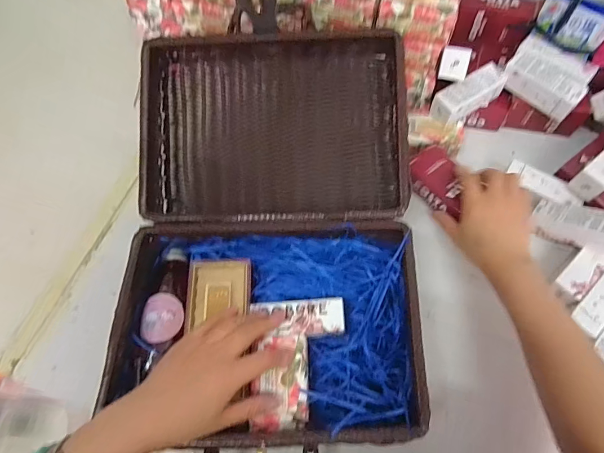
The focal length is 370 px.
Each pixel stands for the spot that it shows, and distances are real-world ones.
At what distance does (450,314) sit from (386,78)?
300 mm

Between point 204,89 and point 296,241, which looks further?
point 204,89

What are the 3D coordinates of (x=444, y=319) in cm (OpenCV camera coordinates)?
(17.2, 11.2, 42.2)

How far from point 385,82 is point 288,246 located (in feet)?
0.782

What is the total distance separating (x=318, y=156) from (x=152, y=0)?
12.21 inches

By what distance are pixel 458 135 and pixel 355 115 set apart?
15.2 centimetres

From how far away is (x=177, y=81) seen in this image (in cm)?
48.9

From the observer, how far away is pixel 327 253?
400mm

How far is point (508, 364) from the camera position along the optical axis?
389 millimetres

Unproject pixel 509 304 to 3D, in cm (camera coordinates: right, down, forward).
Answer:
(21.7, 8.2, 36.0)

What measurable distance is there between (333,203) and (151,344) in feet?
0.834

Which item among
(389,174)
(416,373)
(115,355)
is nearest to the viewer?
(416,373)

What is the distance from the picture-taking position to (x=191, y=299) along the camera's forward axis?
0.402 m

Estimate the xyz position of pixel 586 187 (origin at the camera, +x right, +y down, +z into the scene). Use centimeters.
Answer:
(34.9, -4.7, 42.1)

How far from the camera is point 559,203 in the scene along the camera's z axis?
437mm

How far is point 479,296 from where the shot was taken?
16.77 inches

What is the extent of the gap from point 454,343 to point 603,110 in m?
0.377

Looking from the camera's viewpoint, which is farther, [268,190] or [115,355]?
[268,190]

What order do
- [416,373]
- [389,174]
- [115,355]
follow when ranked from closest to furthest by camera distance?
[416,373]
[115,355]
[389,174]

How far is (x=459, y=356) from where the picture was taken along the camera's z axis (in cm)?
40.6

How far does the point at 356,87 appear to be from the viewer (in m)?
0.468

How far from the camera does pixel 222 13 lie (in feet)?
1.728
